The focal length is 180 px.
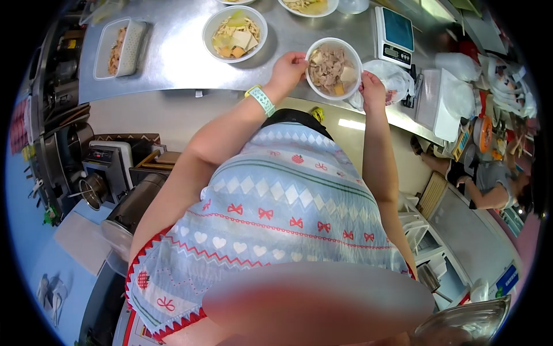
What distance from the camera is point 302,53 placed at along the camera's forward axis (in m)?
0.353

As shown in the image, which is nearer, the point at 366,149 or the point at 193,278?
the point at 193,278

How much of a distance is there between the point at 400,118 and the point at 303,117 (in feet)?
1.417

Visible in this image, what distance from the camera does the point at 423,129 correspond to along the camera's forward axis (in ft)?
1.763

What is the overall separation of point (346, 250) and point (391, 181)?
250 millimetres

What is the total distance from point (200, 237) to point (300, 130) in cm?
31.0

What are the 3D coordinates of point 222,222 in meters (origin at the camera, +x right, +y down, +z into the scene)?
(-0.056, 0.051, 0.178)

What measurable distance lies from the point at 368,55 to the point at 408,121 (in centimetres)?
32.1

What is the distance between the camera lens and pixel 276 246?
181 millimetres

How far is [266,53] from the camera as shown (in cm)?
41.3

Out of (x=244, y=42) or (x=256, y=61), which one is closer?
(x=244, y=42)

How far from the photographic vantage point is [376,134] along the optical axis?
0.353m

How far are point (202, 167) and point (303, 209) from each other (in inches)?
7.25

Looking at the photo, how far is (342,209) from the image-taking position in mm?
217

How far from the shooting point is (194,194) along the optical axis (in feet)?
0.753

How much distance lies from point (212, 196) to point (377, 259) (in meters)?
0.222

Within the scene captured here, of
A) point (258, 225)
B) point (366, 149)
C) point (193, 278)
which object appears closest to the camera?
point (193, 278)

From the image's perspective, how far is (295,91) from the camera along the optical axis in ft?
1.570

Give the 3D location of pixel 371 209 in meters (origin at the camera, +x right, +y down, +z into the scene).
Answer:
(0.140, 0.051, 0.227)

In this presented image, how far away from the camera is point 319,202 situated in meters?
0.213

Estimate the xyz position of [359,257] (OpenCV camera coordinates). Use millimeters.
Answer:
(105, 103, 186)

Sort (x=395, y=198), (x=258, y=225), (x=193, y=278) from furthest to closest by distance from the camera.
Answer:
1. (x=395, y=198)
2. (x=258, y=225)
3. (x=193, y=278)

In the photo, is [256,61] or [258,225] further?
[256,61]
